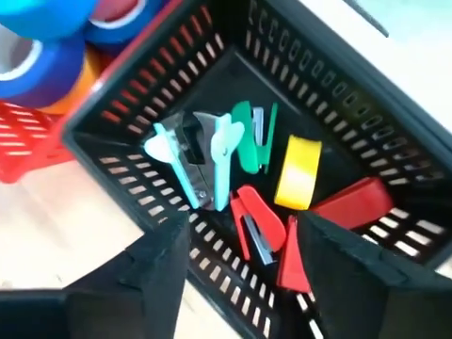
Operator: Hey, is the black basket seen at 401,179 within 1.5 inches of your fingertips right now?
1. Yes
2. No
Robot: 2. No
